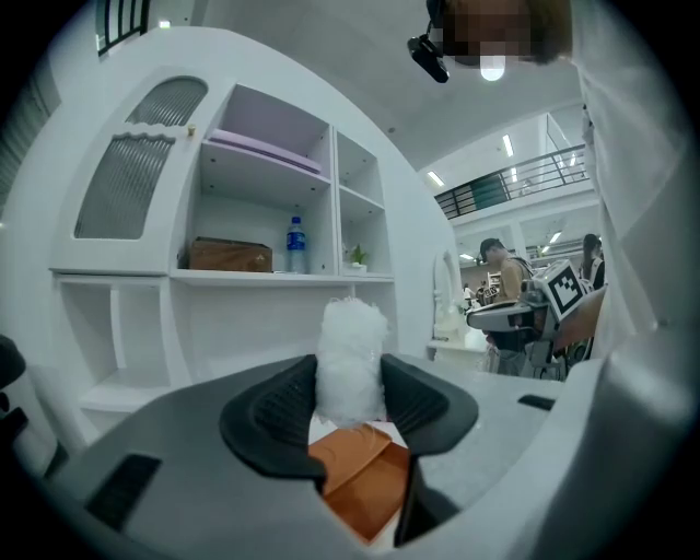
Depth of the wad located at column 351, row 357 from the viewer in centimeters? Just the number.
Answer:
8.9
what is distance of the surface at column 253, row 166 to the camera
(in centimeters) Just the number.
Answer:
36.7
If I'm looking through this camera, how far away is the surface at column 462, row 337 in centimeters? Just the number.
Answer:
120.2
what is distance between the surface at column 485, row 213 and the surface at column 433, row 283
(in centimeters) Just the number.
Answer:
329.1
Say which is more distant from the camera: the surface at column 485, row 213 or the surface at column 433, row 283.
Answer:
surface at column 485, row 213
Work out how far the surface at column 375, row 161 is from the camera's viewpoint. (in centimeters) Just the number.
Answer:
72.0
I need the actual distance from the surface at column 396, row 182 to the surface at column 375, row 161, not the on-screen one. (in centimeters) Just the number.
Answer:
58.9
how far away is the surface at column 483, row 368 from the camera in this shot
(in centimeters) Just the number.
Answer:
91.3
